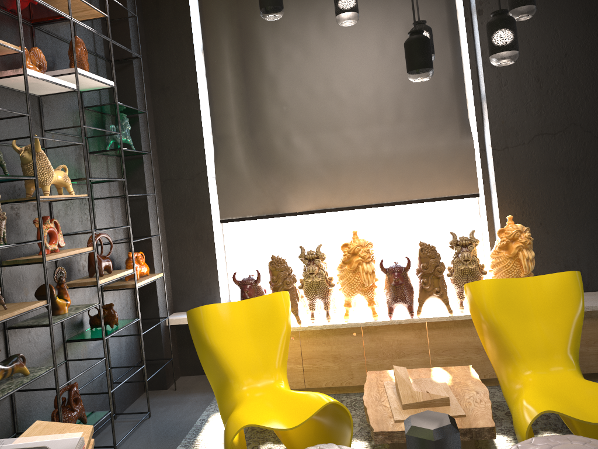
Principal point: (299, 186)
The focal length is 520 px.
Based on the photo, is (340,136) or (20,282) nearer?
(20,282)

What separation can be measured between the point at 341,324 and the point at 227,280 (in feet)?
4.68

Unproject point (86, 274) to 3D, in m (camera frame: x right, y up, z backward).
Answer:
(-1.48, -0.61, -3.59)

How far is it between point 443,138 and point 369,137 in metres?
0.60

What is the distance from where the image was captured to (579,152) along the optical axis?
12.7 feet

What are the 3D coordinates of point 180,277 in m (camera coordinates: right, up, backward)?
(-1.04, -0.79, -4.53)

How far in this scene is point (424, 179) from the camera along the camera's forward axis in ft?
13.9

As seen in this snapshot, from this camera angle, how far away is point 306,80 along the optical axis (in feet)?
14.3

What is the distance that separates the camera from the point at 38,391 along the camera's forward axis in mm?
2978

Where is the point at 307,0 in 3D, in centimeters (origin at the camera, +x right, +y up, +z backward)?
(7, 157, -436)

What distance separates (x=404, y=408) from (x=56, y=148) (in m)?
2.67

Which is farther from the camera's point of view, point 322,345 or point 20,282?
point 322,345

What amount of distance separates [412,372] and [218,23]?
3.19m

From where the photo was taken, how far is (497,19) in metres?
2.22

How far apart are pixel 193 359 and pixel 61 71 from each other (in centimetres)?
263

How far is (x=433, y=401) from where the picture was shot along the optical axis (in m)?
2.66

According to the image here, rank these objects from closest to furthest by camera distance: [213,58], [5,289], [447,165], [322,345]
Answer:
1. [5,289]
2. [322,345]
3. [447,165]
4. [213,58]

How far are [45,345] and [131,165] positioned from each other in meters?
1.64

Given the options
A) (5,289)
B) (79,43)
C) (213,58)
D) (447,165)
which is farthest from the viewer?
(213,58)

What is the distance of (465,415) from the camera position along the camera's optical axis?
254 cm

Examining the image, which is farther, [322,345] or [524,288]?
[322,345]

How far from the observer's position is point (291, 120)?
14.4 feet

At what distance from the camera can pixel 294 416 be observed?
2.62 metres
